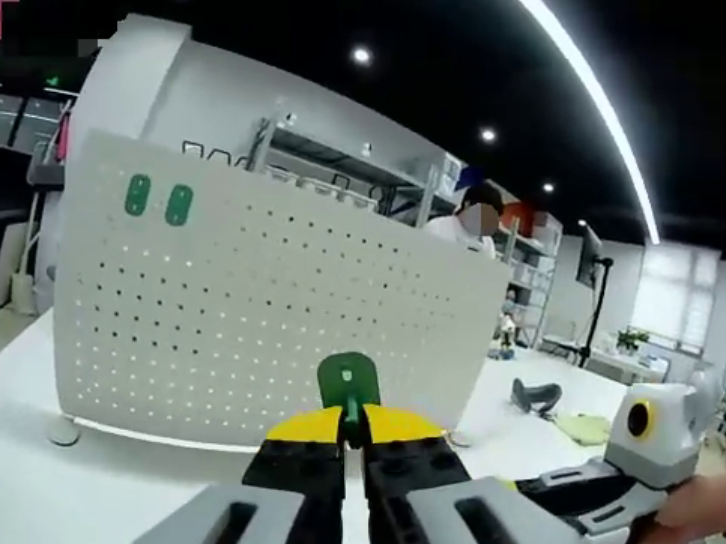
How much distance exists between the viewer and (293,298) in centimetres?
38.2

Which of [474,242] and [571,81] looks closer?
[474,242]

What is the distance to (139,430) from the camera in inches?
12.04

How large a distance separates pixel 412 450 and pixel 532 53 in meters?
2.897

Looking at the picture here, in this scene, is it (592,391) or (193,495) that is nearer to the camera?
(193,495)

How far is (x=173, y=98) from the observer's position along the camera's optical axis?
6.825 feet

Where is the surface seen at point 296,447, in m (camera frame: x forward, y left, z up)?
(0.081, 0.018, -0.051)

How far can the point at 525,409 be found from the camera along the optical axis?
0.789m

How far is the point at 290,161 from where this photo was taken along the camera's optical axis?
2692 mm

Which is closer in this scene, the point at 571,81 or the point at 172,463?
the point at 172,463

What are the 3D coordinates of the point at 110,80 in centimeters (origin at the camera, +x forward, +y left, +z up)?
(153.8, 196.3, 148.6)

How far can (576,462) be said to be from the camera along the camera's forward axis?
0.502 m

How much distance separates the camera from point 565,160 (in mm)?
3256

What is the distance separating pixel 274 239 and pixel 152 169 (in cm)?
16.5

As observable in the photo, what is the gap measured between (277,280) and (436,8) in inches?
96.85

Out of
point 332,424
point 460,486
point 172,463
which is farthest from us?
point 172,463

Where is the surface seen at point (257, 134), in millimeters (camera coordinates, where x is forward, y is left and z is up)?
(2498, 919, 1207)

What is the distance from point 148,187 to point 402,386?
46.5 centimetres

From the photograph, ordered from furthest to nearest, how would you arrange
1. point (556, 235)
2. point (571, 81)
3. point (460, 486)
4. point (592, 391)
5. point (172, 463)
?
point (556, 235) → point (571, 81) → point (592, 391) → point (172, 463) → point (460, 486)

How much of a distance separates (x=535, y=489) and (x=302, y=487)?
0.192 metres

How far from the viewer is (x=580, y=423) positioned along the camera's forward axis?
70.6cm

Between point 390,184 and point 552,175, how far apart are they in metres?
2.575

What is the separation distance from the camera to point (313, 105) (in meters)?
2.746
